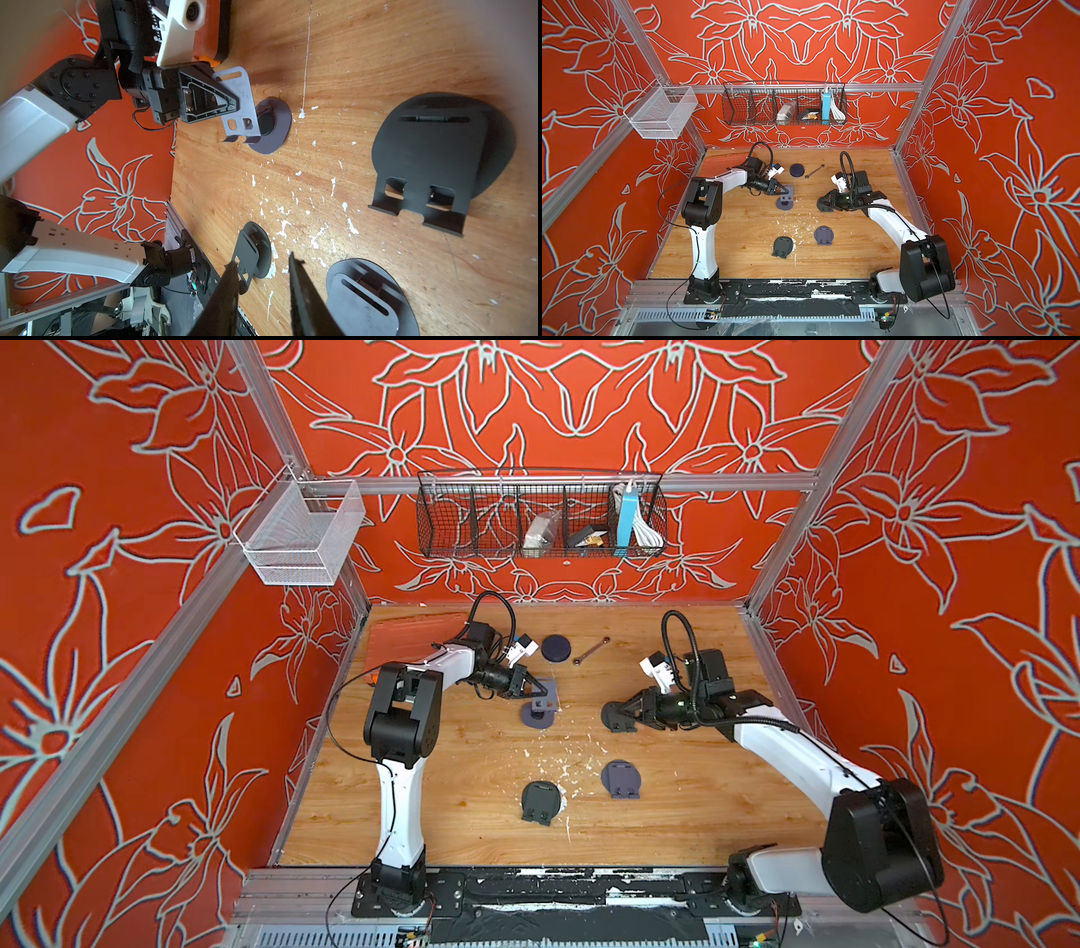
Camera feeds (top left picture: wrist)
Sideways move to line up with the black stand near 437,151, please. I need it in inches. A rough figure will do. Number only. Positive means right. 5
Teleop check — nudging the hand 6 inches forward, would it still be short of the black stand near 437,151? No.
aligned with the phone stand near 272,128 within 1 inch? Yes.
